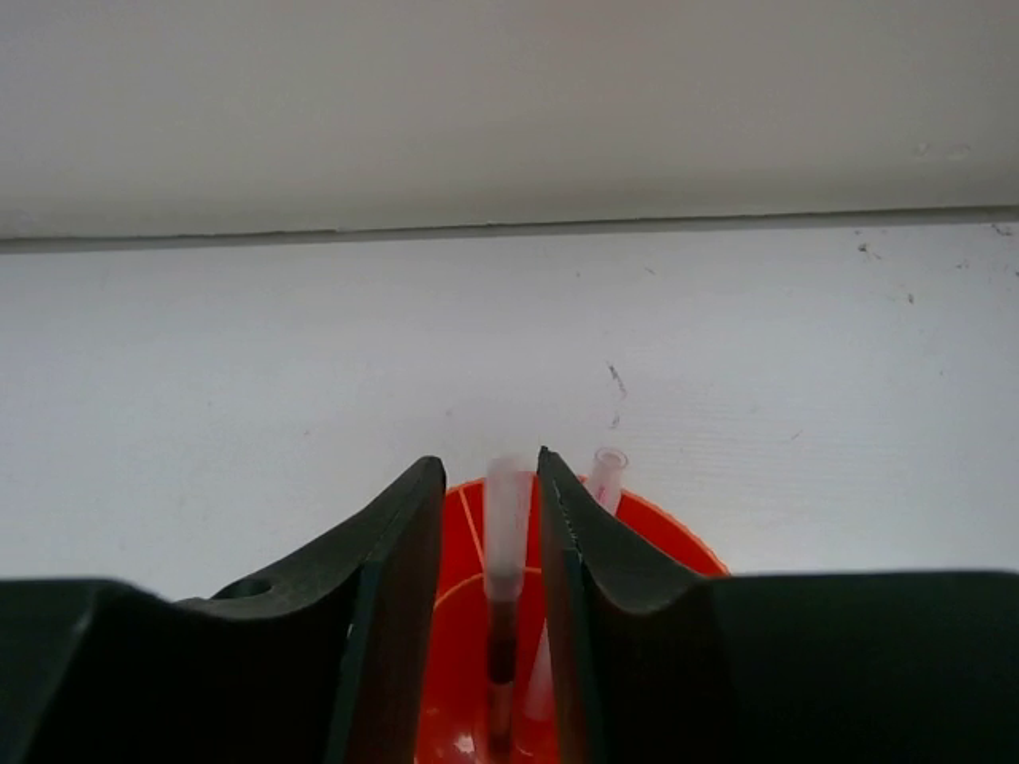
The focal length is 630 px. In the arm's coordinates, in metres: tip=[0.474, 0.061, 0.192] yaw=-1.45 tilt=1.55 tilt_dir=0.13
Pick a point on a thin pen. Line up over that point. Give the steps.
Thin pen: pixel (507, 541)
Going straight down, the gripper lands at: (528, 574)
Offset right in the picture ~ -0.008 m
Offset up in the picture ~ 0.016 m
Picture right, in the arm's axes = (cos(yaw), sin(yaw)) = (cos(-1.45), sin(-1.45)) = (0.121, -0.993)
Picture up, in the arm's axes = (-sin(yaw), cos(yaw)) = (0.993, 0.121)
Move = offset right * picture right + offset up * picture up = -0.008 * (0.121, -0.993) + 0.016 * (0.993, 0.121) = (0.015, 0.010) m
Goal = tip + move = (0.474, 0.061) + (0.015, 0.010) = (0.489, 0.071) m
Distance to move = sqrt(0.015**2 + 0.010**2) = 0.018 m
Lined up to begin with (within 0.02 m)? 0.018 < 0.02, so yes
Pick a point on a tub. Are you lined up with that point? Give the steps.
Tub: pixel (677, 538)
Going straight down, the gripper lands at: (528, 574)
Offset right in the picture ~ 0.049 m
Offset up in the picture ~ 0.012 m
Picture right, in the arm's axes = (cos(yaw), sin(yaw)) = (cos(-1.45), sin(-1.45)) = (0.121, -0.993)
Picture up, in the arm's axes = (-sin(yaw), cos(yaw)) = (0.993, 0.121)
Move = offset right * picture right + offset up * picture up = 0.049 * (0.121, -0.993) + 0.012 * (0.993, 0.121) = (0.018, -0.047) m
Goal = tip + move = (0.474, 0.061) + (0.018, -0.047) = (0.492, 0.014) m
Distance to move = sqrt(0.018**2 + (-0.047)**2) = 0.050 m
Lined up (within 0.02 m)? 0.050 >= 0.02, so no
